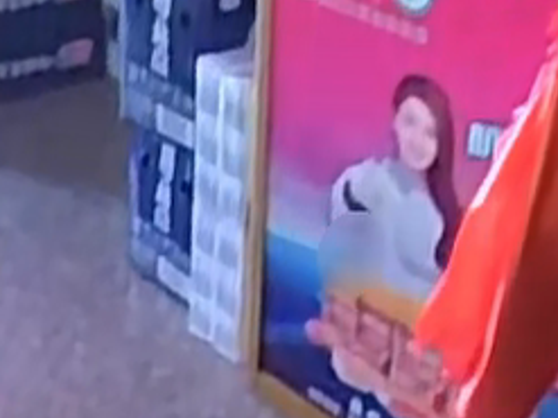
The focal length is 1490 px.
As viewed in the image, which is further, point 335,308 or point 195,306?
point 195,306

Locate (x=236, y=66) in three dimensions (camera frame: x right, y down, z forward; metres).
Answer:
(-0.060, -0.198, 2.074)

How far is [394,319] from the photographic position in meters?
1.850

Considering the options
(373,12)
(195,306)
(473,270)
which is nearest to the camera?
(473,270)

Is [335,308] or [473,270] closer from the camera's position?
[473,270]

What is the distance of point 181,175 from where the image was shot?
87.47 inches

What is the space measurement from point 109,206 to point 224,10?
56.6 centimetres

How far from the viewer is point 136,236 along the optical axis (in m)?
2.375

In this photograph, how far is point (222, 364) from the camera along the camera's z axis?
2187 mm

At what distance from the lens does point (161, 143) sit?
223.3 cm

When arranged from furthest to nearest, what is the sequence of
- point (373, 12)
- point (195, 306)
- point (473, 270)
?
point (195, 306) → point (373, 12) → point (473, 270)

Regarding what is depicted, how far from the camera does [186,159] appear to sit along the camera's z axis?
7.239ft

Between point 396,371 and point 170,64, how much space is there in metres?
0.553

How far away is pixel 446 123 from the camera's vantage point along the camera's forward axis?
5.299ft

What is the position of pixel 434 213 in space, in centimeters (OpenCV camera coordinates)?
(17.8, 0.5, 170.9)

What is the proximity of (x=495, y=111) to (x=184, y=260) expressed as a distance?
0.694 metres

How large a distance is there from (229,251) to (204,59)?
0.288 metres

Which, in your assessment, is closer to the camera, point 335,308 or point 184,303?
point 335,308

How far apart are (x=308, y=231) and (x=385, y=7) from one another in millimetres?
378

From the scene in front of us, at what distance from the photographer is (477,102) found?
176.3 cm

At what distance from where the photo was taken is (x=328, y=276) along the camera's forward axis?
6.144 ft

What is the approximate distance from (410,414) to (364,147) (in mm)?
336

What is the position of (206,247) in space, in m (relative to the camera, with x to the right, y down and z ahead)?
(-0.108, 0.058, 2.225)
